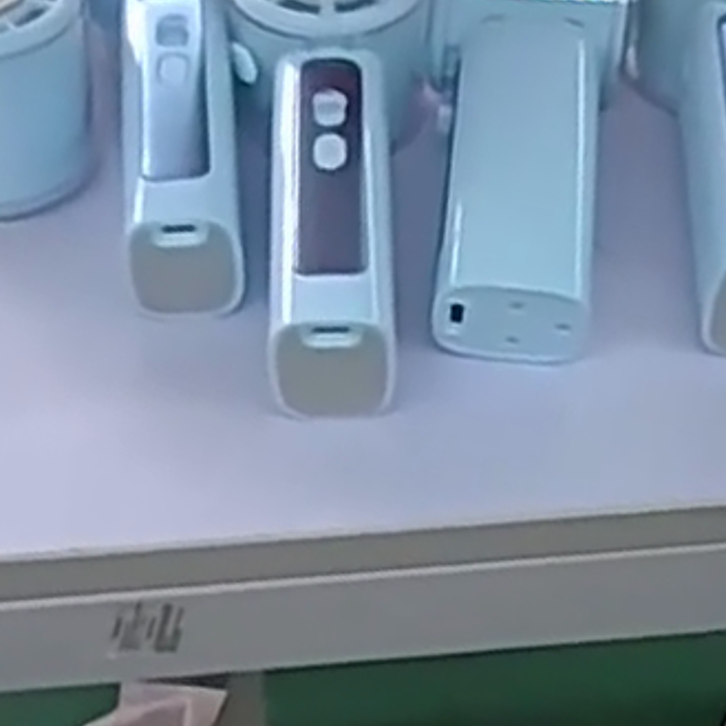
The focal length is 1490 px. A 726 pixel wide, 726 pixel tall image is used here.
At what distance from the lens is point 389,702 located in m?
0.848

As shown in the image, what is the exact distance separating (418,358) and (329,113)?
2.72 inches

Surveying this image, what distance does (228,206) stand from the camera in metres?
0.390

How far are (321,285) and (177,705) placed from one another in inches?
12.97

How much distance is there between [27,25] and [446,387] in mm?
152

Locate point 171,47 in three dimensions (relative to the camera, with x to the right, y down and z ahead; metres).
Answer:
(-0.054, -0.090, 0.419)

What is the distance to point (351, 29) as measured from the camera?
1.348 feet

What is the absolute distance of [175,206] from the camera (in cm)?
38.6

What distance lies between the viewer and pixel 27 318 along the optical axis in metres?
0.421

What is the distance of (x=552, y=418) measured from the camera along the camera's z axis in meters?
0.383

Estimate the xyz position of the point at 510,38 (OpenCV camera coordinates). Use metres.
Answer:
(0.043, -0.095, 0.431)

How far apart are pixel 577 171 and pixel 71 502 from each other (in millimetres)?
165

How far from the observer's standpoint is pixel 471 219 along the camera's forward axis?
391mm

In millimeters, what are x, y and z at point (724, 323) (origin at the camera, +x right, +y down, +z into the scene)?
(91, -10, 377)

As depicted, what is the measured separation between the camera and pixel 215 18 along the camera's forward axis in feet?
1.405

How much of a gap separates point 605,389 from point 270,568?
3.87 inches

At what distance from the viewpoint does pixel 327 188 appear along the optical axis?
38.3 cm
